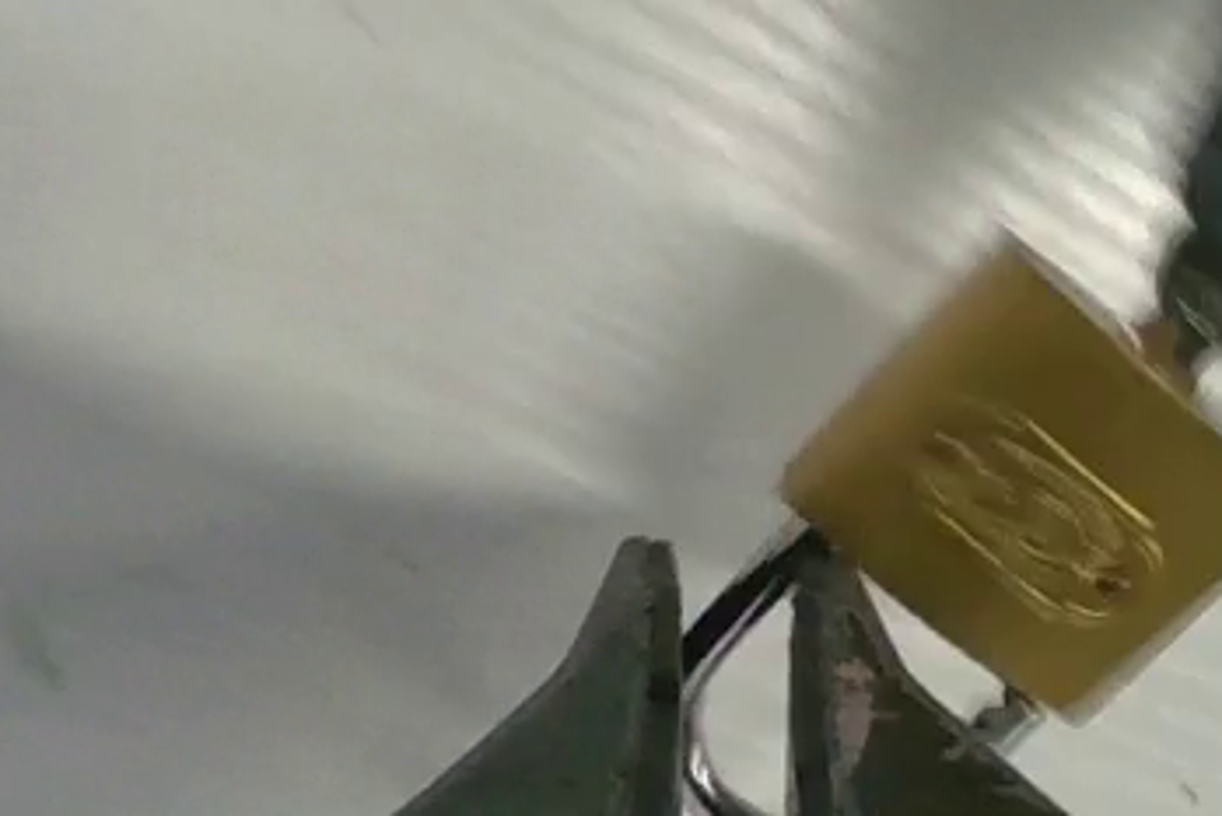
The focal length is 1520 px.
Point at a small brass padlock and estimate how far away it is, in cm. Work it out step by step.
Position in the image: (1020, 481)
Opposite edges: (894, 351), (1178, 626)
Apparent size = sqrt((1178 - 894)^2 + (626 - 351)^2) = 395 px
Actual size: about 3.4 cm
Distance = focal length * actual size / apparent size = 1520 * 3.4 / 395 = 13.1 cm
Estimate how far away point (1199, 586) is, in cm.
12.9
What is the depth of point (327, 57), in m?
0.153
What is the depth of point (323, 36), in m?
0.153
